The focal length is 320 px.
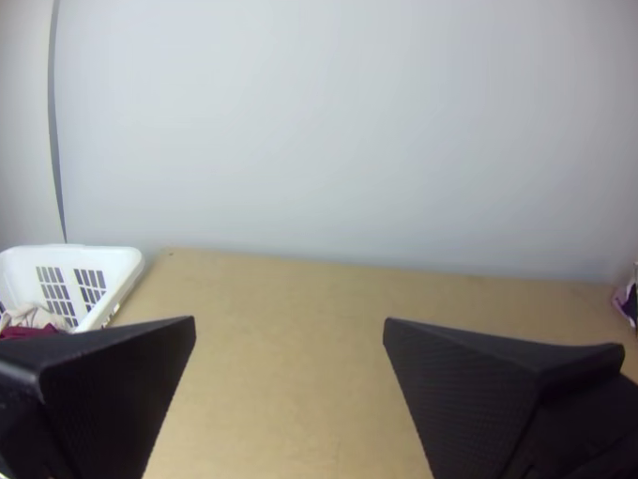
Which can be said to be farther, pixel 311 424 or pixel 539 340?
pixel 539 340

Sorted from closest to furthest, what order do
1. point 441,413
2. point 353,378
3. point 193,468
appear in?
1. point 441,413
2. point 193,468
3. point 353,378

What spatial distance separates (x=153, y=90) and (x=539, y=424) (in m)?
0.71

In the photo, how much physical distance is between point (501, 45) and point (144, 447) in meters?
0.77

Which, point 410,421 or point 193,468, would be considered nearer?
point 193,468

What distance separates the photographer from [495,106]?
56.6cm

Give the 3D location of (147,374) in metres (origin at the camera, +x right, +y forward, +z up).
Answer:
(-0.043, 0.068, -0.034)

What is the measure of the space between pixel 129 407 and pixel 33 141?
90.1 centimetres

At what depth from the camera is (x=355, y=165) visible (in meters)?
0.62

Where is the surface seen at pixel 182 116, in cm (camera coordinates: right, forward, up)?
(-26.8, 57.4, 24.8)

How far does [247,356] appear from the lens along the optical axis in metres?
0.35

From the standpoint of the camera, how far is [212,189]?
2.094 feet

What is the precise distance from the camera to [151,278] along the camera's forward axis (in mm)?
459

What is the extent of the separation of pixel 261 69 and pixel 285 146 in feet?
0.52

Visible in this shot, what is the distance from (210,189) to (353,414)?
1.687 feet

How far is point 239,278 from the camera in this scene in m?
0.50

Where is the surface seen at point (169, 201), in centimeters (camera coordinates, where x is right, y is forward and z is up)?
(-32.3, 64.6, 8.4)

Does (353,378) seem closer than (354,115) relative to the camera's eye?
Yes

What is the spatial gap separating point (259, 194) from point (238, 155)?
0.09 metres

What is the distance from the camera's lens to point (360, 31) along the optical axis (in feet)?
1.68

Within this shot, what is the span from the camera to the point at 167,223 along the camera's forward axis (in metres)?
0.67

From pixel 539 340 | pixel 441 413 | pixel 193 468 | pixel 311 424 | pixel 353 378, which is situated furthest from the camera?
pixel 539 340

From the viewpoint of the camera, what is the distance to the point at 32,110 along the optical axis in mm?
527
